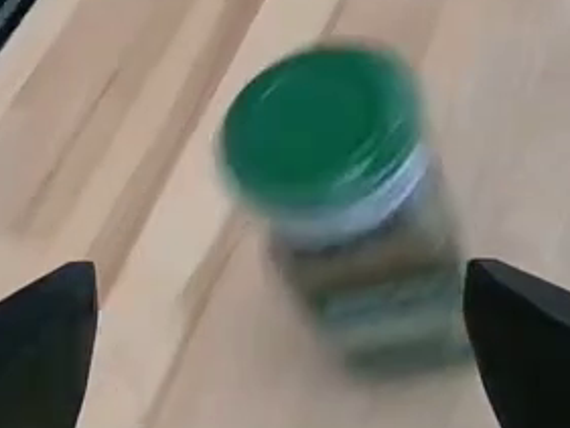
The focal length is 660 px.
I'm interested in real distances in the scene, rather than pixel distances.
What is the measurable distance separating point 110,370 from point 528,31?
214 millimetres

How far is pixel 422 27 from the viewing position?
0.29m

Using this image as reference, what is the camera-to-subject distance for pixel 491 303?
0.10 m

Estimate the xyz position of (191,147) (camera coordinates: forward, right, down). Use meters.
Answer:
(0.301, -0.044, -0.031)

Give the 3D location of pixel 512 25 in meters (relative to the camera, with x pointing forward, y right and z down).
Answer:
(0.275, 0.092, -0.078)

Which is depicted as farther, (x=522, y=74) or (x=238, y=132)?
(x=522, y=74)

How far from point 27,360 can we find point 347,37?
0.837ft

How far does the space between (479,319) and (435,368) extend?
0.372 feet

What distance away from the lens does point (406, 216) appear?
142 millimetres

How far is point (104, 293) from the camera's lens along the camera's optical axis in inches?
10.77

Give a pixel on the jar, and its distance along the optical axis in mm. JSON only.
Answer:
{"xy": [347, 205], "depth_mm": 131}

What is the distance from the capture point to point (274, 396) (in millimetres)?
226

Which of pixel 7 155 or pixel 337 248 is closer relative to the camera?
pixel 337 248

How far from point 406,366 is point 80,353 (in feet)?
0.46

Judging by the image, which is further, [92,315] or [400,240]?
[400,240]

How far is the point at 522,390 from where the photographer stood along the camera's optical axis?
0.10 metres

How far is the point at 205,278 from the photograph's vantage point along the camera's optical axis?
0.26 meters

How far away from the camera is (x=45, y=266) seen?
0.29 meters
